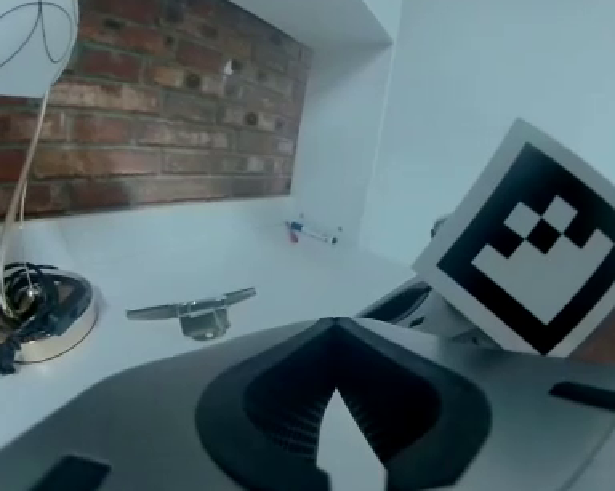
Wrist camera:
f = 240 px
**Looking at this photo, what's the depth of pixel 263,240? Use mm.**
562 mm

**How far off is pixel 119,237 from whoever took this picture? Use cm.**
36.9 cm

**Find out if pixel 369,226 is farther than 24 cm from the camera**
yes

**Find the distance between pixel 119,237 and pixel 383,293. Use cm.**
46.6 cm

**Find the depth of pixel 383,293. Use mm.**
417 mm

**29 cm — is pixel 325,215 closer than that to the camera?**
no

